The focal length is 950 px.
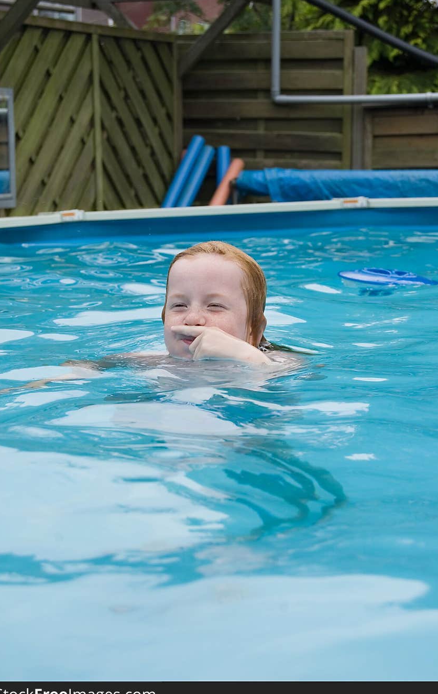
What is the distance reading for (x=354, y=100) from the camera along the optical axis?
10743mm

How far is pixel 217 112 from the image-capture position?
12.0m

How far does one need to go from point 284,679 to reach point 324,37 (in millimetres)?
10476

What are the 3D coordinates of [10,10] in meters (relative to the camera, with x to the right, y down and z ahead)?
(-1.88, -3.03, 8.61)

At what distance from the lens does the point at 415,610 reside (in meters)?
1.76

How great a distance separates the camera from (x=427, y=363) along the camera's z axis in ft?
13.0

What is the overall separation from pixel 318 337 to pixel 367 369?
0.92 meters

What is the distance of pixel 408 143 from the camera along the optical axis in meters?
11.1

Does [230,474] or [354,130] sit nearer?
[230,474]

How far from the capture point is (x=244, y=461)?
2490 mm

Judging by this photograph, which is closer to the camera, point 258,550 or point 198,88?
point 258,550

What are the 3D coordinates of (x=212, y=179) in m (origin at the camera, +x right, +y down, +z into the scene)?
(-0.08, -2.14, 12.22)

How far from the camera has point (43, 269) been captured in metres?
6.73

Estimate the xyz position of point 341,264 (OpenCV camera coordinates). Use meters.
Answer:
(0.90, -0.61, 7.00)

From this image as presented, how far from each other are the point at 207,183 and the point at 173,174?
1.51 feet

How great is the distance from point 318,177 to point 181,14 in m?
6.99

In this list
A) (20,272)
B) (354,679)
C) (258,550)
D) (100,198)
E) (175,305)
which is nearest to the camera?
(354,679)

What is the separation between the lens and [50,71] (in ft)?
32.5

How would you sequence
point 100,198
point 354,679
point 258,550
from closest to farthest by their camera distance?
point 354,679, point 258,550, point 100,198

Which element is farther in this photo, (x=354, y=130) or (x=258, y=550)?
(x=354, y=130)

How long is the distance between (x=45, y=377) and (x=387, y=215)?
5.82 meters

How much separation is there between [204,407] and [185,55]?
9564mm
